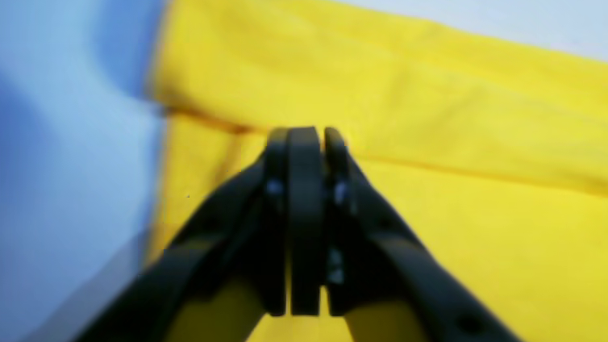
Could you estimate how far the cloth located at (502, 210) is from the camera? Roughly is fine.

9 inches

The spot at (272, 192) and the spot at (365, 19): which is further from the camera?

the spot at (365, 19)

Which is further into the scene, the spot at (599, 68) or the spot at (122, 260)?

the spot at (599, 68)

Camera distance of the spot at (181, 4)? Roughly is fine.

8 inches

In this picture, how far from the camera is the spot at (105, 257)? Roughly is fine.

7 inches

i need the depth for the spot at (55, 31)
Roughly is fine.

8 inches

